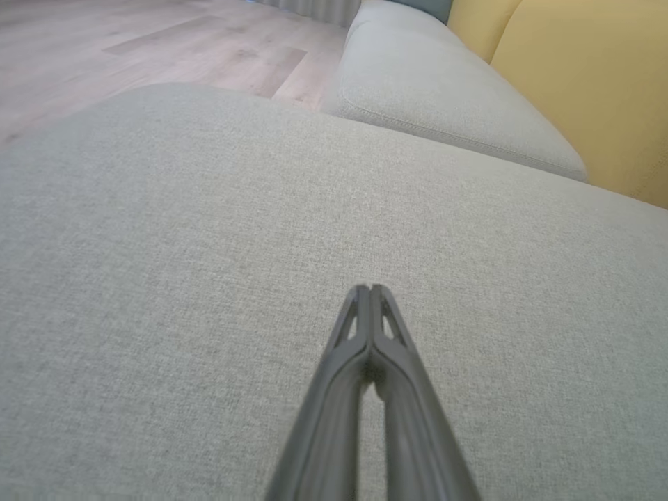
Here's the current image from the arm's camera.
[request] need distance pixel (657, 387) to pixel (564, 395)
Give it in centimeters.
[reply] Around 7.9 cm, point to point.
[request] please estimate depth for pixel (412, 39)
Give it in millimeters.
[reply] Pixel (412, 39) sits about 1130 mm away.
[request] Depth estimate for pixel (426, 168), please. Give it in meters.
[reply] It's about 0.353 m away.
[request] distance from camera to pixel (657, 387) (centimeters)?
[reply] Close to 19.6 cm.
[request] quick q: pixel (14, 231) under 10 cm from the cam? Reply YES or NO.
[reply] NO
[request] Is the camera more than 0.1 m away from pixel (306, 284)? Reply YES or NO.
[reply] YES
